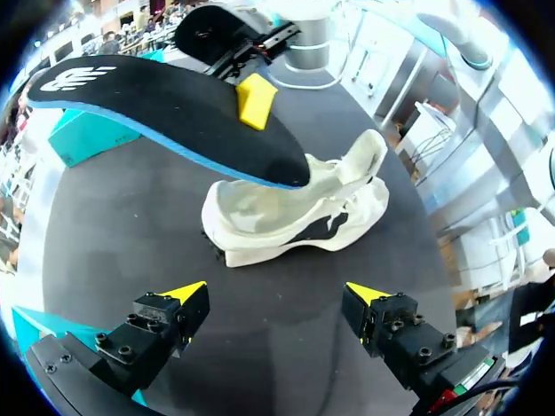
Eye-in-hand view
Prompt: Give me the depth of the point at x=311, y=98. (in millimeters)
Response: 481 millimeters

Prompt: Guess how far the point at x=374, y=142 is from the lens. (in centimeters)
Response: 16 centimeters

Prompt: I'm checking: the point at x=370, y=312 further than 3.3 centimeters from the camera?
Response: yes

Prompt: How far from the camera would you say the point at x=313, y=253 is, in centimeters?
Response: 27 centimeters

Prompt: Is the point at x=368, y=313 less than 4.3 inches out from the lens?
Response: yes

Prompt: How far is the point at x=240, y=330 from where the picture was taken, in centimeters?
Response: 21 centimeters

